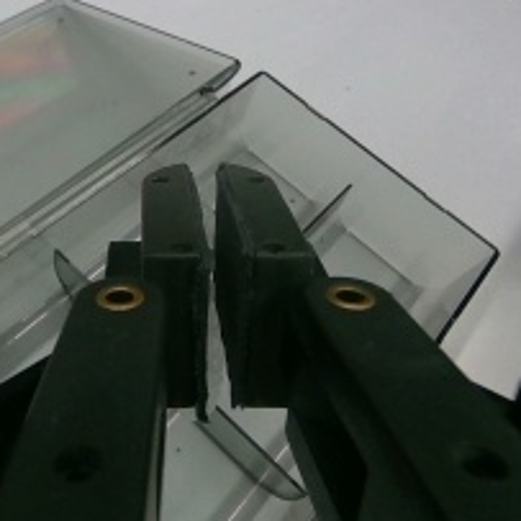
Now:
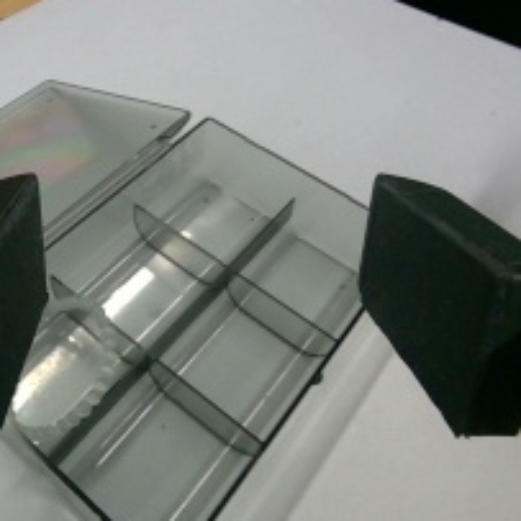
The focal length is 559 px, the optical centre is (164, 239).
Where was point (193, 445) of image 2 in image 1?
[213, 473]
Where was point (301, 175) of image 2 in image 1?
[366, 156]
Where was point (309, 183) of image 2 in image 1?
[374, 167]
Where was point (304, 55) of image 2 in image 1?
[358, 8]
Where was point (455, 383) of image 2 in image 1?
on the gripper
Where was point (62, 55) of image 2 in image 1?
out of view
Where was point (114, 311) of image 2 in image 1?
hidden
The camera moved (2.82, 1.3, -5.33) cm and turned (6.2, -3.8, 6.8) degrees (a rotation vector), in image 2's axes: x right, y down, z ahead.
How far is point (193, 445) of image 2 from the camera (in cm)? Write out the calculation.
Match in image 1: (213, 473)
Lens distortion: small
With the camera's turn undone = (213, 473) rotated by (-6.2, 3.8, -6.8) degrees = (287, 540)
Shift in y = 540 - 445 = 95 px
Pixels from centre = 540 - 239 = 301 px
Depth = (focal length * move down - pixels from centre * move ahead) / shift = (559 * 1.3 - 301 * (-5.33)) / 95 = (726.7 - (-1604.33)) / 95 = 2331.03 / 95 = 24.5 cm
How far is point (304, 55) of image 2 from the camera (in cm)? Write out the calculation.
Match in image 1: (358, 8)
Lens distortion: small
With the camera's turn undone = (358, 8) rotated by (-6.2, 3.8, -6.8) degrees = (367, 49)
Shift in x = 367 - 304 = 63 px
Pixels from centre = 367 - 164 = 203 px
Depth = (focal length * move right - pixels from centre * move ahead) / shift = (559 * 2.82 - 203 * (-5.33)) / 63 = (1576.38 - (-1081.99)) / 63 = 2658.37 / 63 = 42.2 cm
